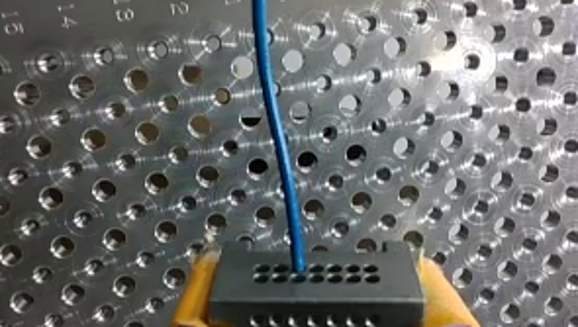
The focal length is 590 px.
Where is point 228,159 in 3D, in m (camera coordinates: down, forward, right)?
(-0.001, 0.234, -0.024)

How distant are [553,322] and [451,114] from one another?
0.348 ft

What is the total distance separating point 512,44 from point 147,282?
0.574 feet

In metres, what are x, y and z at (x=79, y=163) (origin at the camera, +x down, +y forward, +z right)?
(0.000, 0.231, -0.081)

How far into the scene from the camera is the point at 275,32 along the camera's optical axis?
0.747ft

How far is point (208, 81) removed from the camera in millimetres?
228

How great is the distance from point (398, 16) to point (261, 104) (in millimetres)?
63

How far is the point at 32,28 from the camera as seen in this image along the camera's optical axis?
0.221 m

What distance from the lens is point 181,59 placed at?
226mm

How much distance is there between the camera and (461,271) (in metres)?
0.253

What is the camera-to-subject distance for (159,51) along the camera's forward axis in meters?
0.227

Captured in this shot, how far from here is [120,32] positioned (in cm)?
22.3

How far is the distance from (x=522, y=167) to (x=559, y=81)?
3.8 cm

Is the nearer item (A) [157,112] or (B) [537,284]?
(A) [157,112]

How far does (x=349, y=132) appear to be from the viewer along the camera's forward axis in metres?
0.236

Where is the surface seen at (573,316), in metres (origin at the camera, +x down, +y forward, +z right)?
(0.068, 0.257, 0.127)

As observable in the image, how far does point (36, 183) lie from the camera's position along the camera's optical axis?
0.752 ft

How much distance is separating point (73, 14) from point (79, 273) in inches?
3.90

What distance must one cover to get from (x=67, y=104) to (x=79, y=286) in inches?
2.87

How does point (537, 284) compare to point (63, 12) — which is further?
point (537, 284)

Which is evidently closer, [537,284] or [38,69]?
[38,69]
